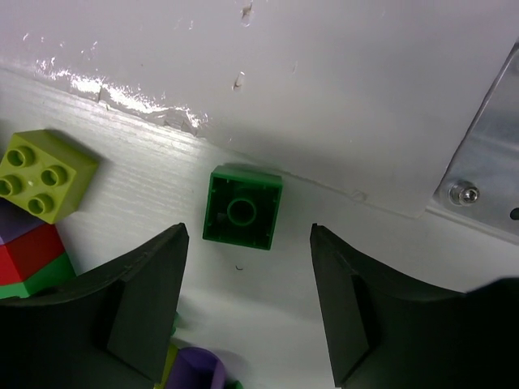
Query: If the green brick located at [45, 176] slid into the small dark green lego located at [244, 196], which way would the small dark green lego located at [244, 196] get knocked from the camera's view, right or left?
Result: right
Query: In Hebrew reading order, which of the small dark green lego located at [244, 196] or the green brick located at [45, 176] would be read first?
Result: the small dark green lego
